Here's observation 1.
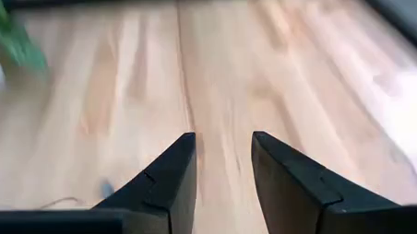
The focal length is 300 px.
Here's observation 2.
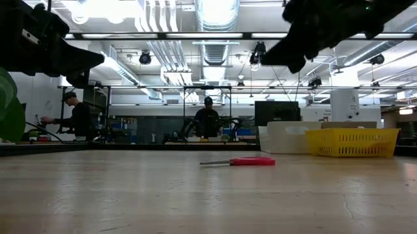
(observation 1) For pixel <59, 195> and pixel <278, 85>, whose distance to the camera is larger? Pixel <278, 85>
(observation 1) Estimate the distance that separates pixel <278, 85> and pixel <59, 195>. 29.4 cm
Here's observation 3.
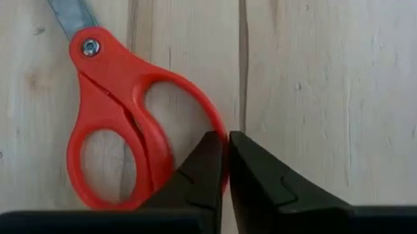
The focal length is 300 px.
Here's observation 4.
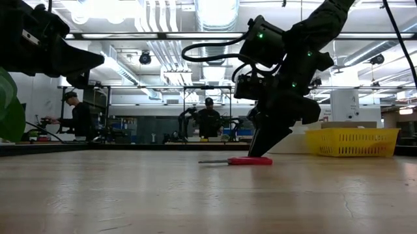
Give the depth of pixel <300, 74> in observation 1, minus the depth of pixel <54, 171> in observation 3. 32.0 cm
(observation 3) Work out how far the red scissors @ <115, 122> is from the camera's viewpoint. 9.9 cm
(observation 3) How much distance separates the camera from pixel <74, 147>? 9.8 cm
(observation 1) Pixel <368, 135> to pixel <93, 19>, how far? 48.8 cm
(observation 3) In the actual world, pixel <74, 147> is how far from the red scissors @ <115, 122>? 1.6 cm
